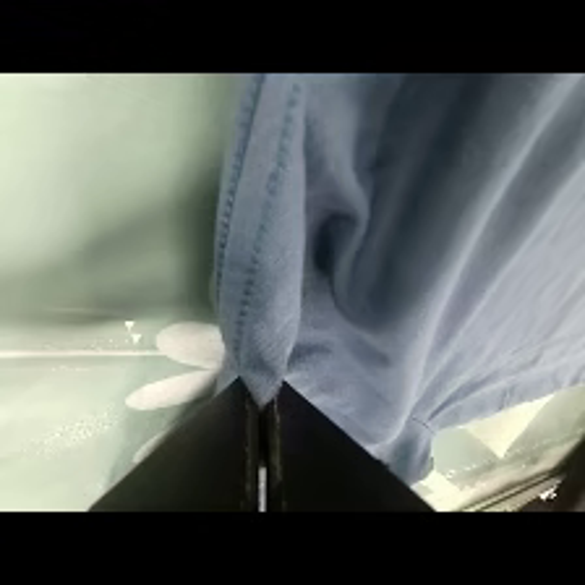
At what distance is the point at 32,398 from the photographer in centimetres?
15.0

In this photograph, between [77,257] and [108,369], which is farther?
[108,369]

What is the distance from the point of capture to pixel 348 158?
15.4 centimetres

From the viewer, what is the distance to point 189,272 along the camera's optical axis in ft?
0.51

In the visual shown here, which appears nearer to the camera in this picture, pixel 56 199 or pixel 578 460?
pixel 56 199

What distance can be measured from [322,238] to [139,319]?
0.174 ft

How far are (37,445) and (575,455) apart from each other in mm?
680

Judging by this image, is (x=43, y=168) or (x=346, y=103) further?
(x=346, y=103)

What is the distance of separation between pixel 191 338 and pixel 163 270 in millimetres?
27

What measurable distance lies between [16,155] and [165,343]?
0.07 meters

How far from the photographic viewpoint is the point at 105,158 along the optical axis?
122 millimetres

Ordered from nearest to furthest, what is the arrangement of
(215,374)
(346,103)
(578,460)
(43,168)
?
(43,168)
(346,103)
(215,374)
(578,460)

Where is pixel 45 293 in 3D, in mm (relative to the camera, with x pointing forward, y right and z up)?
(134, -48, 2)

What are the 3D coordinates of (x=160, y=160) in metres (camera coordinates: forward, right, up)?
(0.131, -0.023, 0.030)

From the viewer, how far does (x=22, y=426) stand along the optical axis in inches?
6.08

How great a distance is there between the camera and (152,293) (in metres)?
0.15

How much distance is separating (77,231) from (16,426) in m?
0.06

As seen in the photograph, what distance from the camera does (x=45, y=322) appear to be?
0.453 ft

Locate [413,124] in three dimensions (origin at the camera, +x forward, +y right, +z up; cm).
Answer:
(16.6, 3.7, 4.7)

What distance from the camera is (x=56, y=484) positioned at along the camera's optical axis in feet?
0.58

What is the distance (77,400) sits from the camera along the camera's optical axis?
160 mm

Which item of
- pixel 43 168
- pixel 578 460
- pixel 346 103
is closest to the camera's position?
pixel 43 168
